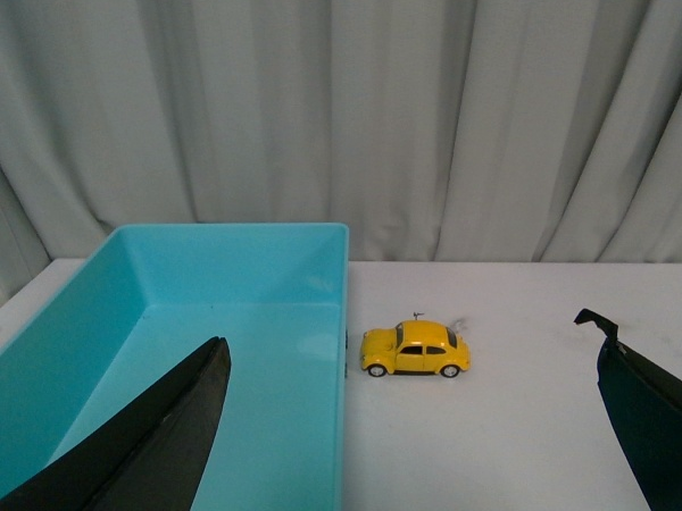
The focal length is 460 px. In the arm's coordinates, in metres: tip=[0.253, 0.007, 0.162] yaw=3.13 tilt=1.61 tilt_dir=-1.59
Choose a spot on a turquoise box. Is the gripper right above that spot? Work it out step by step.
Turquoise box: at (229, 308)
Spot straight below the gripper: below the picture
Error right in the picture ≈ -0.155 m
Error up in the picture ≈ 0.345 m
Picture right, in the arm's axes = (cos(yaw), sin(yaw)) = (cos(3.13), sin(3.13)) = (-1.000, 0.012)
Picture up, in the arm's axes = (-sin(yaw), cos(yaw)) = (-0.012, -1.000)
Move = error right · picture right + error up · picture up = -0.155 · (-1.000, 0.012) + 0.345 · (-0.012, -1.000) = (0.151, -0.347) m
Target = tip + move = (0.253, 0.007) + (0.151, -0.347) = (0.404, -0.340) m
Length of the move = √(0.151² + (-0.347)²) = 0.378 m
Lined up (within 0.02 m)? 0.378 ≥ 0.02, so no
